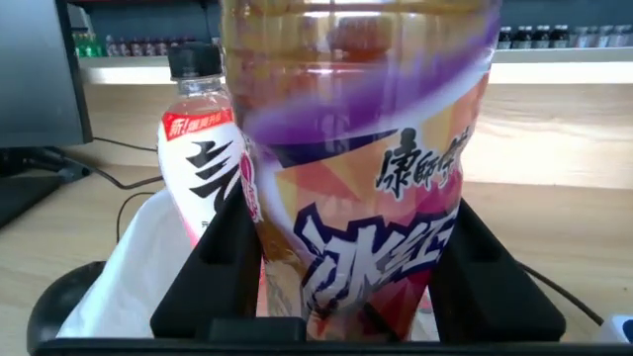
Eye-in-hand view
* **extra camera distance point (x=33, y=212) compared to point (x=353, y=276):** 357 mm.
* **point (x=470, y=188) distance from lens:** 443 mm.
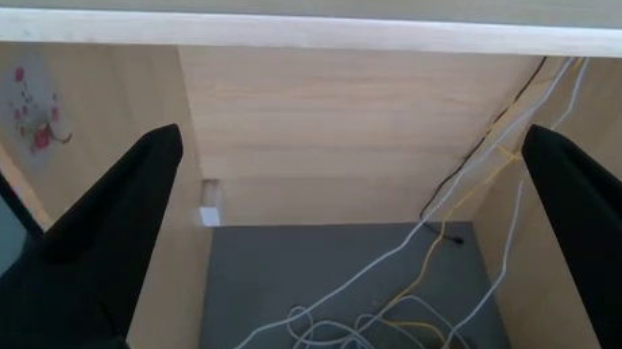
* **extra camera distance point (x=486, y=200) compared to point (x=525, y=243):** 155 mm.
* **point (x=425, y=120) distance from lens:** 941 mm.
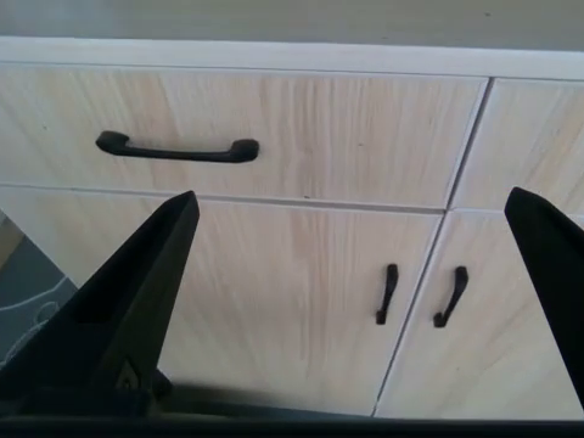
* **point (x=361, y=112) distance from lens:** 290 mm.
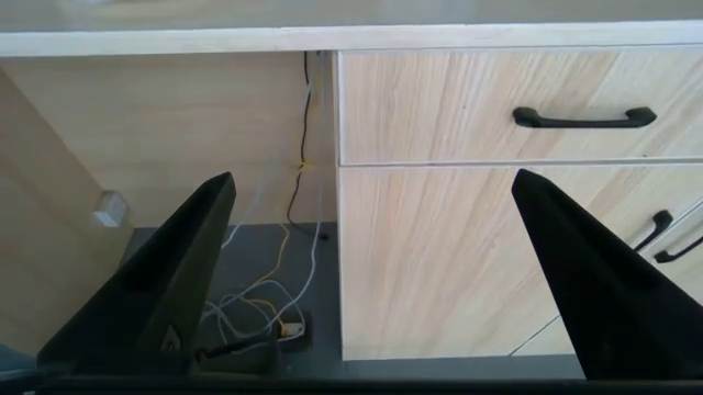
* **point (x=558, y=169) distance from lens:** 442 mm.
